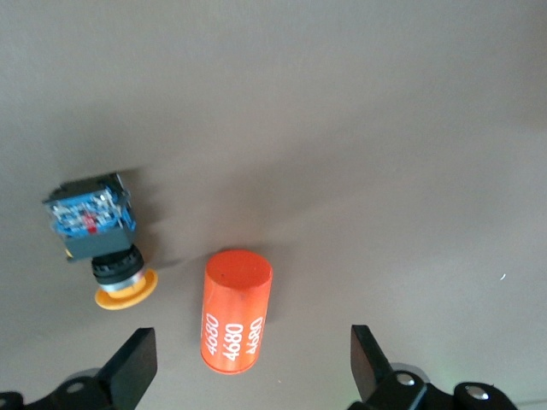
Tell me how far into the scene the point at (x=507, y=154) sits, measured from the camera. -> 26.3 centimeters.
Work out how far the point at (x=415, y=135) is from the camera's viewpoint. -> 23.5 centimeters.
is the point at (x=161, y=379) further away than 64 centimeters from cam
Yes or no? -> No.
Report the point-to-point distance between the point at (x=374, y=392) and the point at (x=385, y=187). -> 17.4 centimeters.
